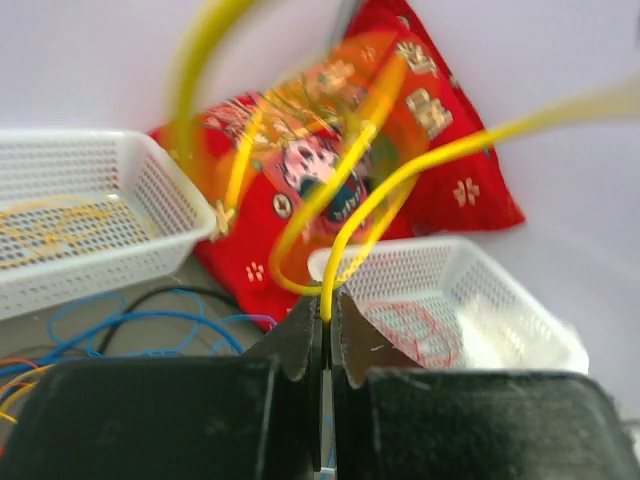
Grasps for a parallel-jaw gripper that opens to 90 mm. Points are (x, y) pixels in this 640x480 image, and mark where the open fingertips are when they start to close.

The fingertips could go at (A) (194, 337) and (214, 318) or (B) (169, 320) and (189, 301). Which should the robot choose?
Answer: A

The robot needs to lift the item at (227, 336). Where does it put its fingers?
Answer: [[206, 345], [211, 316]]

